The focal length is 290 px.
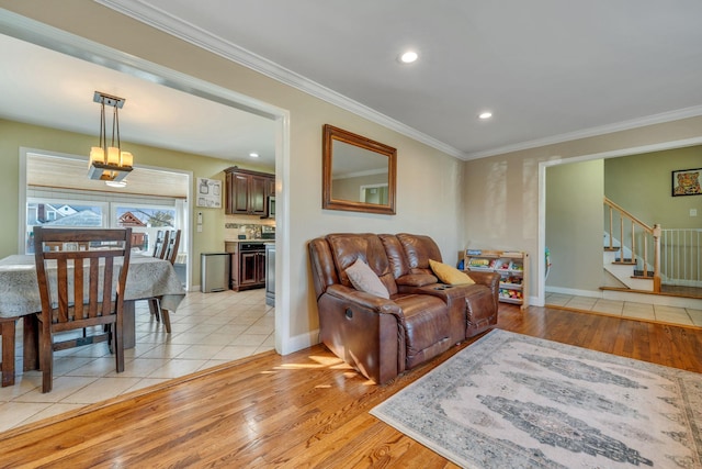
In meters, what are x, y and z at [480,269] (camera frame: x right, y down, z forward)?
(2.04, 0.55, 4.53)

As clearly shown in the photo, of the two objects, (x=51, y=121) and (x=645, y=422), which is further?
(x=51, y=121)

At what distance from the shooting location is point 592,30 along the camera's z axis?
6.44 ft

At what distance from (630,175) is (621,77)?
433 cm

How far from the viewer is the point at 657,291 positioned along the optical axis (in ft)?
14.1

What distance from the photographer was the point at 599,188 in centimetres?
464

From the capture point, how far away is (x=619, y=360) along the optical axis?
7.77ft

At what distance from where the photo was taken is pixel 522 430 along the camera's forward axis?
1540mm

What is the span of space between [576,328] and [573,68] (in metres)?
2.65

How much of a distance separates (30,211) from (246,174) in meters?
3.48

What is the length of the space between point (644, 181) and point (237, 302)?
766 cm

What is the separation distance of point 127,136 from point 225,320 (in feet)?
10.1

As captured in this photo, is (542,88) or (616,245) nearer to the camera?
(542,88)

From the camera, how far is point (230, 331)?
10.2ft

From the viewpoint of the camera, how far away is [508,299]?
4.33 metres

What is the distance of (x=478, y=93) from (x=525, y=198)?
7.31 ft

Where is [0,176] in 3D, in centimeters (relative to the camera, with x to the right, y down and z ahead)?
(-428, -71, 352)

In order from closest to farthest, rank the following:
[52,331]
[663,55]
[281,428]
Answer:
[281,428] < [52,331] < [663,55]

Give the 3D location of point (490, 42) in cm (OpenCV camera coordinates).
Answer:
(101, -138, 208)

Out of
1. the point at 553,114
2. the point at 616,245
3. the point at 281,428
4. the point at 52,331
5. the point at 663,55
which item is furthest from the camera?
the point at 616,245

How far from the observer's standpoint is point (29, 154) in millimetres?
3787

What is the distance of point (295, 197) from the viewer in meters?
2.63

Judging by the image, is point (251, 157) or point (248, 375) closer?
point (248, 375)
